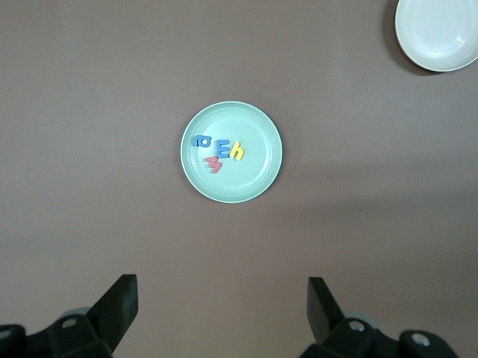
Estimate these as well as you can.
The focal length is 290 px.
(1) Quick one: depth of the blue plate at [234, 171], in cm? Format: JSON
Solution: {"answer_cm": 59.1}
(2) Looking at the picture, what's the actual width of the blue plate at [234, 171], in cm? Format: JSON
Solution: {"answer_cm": 20.0}
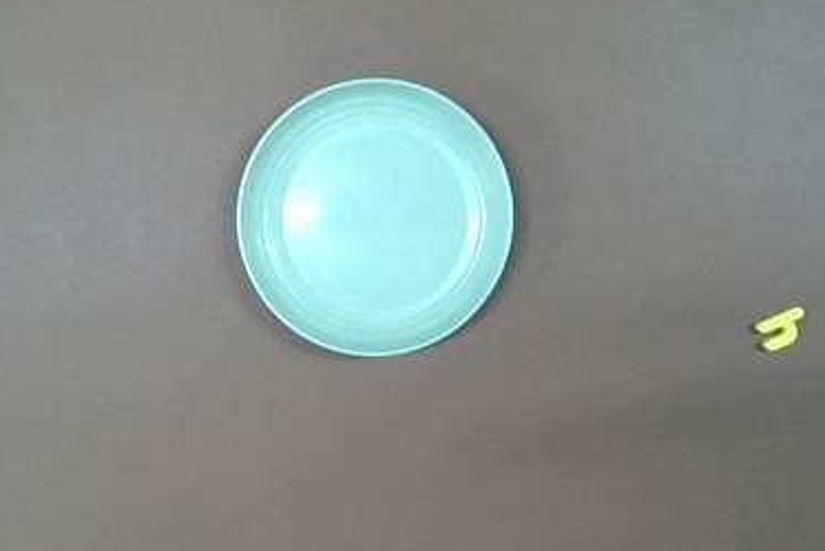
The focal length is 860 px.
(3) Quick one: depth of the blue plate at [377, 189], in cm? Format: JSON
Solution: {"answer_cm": 63.5}
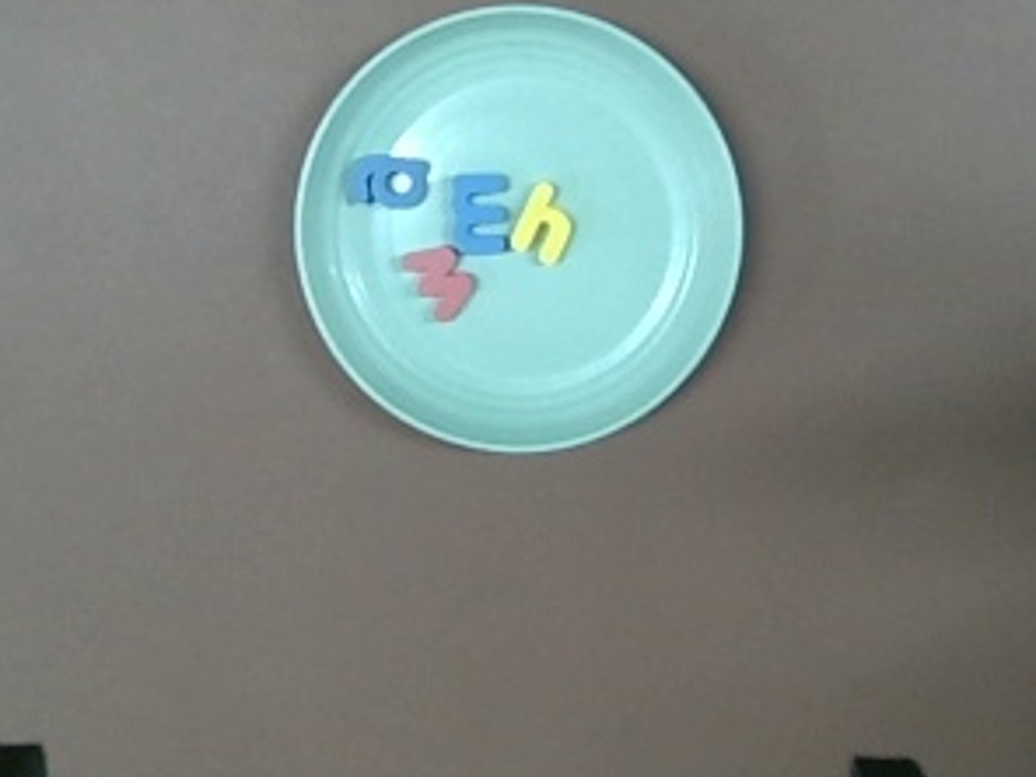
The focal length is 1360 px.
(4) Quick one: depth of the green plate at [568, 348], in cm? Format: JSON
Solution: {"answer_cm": 62.9}
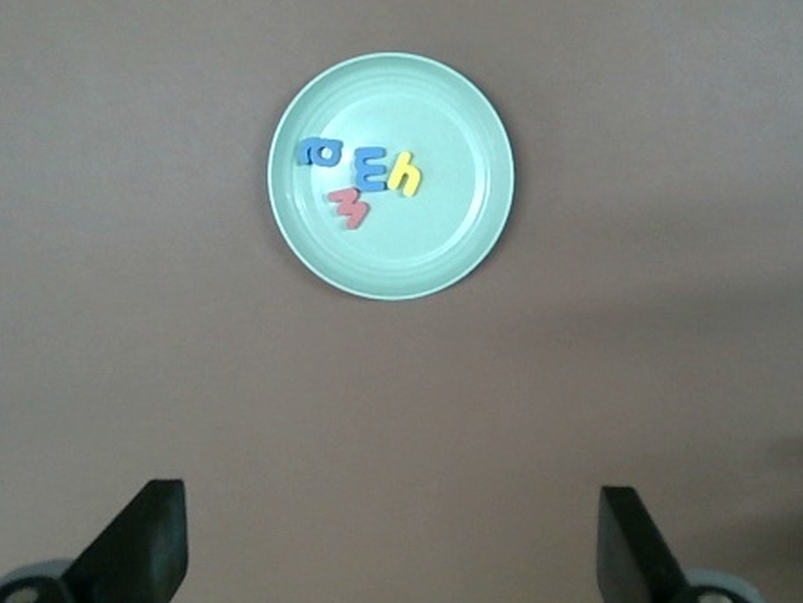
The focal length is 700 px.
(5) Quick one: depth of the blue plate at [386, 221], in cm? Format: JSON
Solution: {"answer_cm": 59.2}
